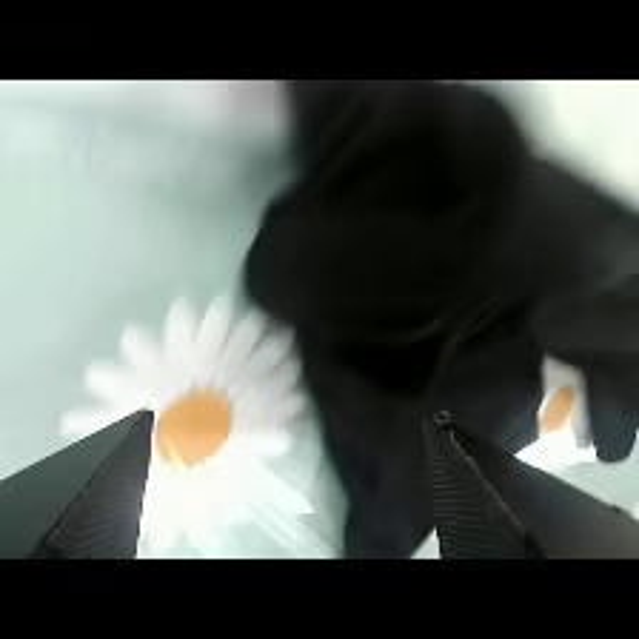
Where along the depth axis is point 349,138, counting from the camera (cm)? Approx. 30.4 cm
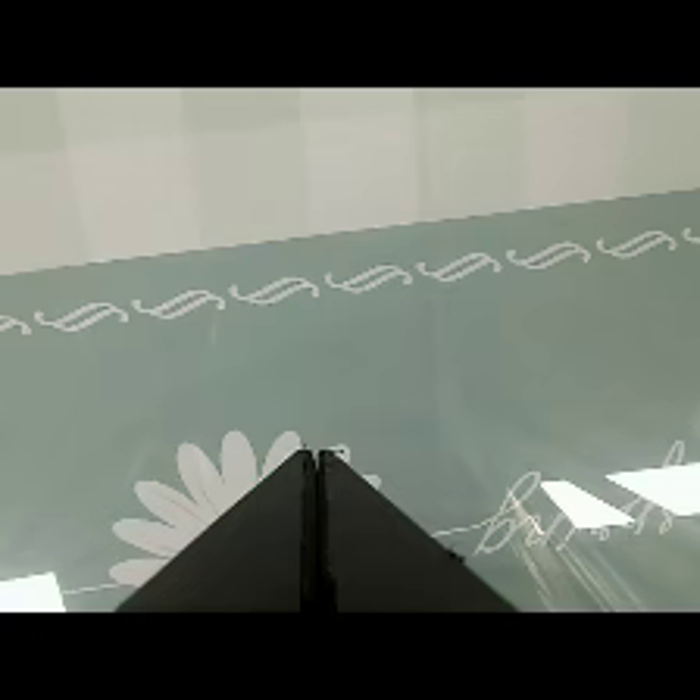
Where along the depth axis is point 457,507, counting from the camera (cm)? Approx. 32.0 cm
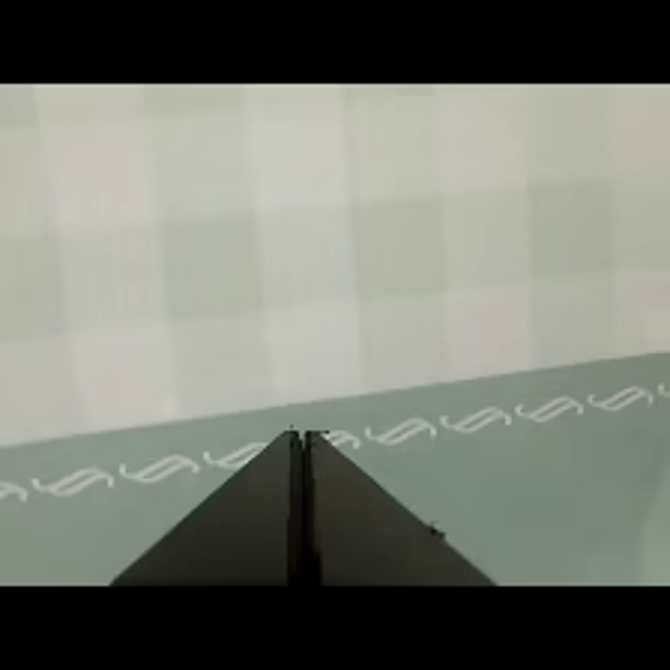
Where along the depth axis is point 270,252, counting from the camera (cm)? Approx. 29.7 cm
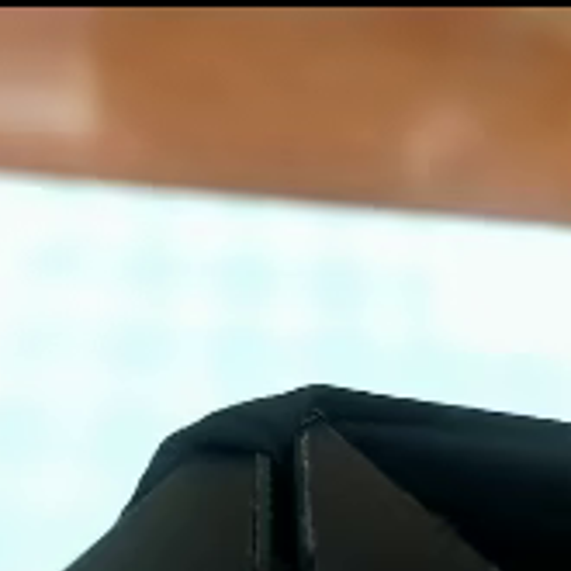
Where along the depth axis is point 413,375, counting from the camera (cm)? Approx. 64.4 cm
